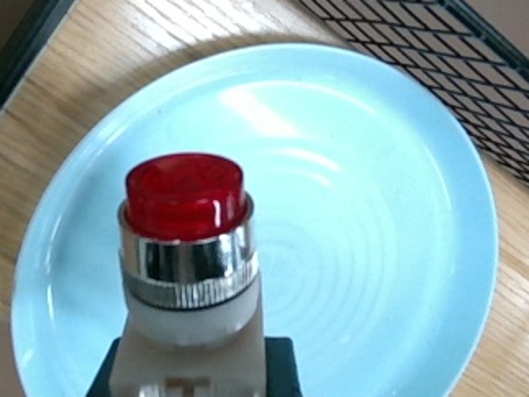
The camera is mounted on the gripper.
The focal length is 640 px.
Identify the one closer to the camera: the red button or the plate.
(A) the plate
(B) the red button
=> B
